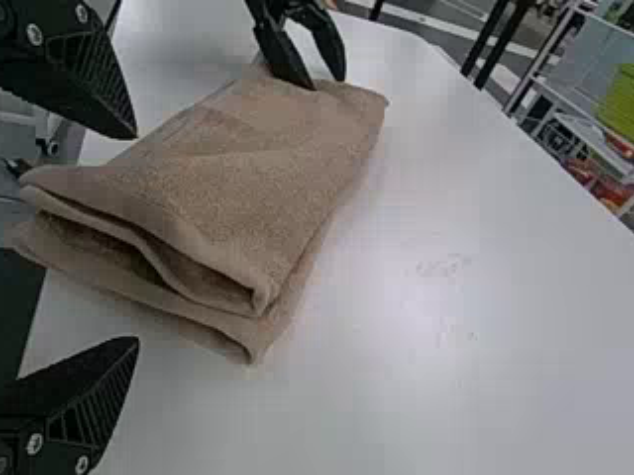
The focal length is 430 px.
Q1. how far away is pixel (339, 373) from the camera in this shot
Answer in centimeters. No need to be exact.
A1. 25 cm

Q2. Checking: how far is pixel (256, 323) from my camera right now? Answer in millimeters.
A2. 242 mm

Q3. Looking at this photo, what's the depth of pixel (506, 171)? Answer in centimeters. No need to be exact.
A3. 54 cm

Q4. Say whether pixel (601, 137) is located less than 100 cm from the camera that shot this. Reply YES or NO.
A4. NO

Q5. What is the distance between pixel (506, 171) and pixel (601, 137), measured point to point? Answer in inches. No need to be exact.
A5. 75 in

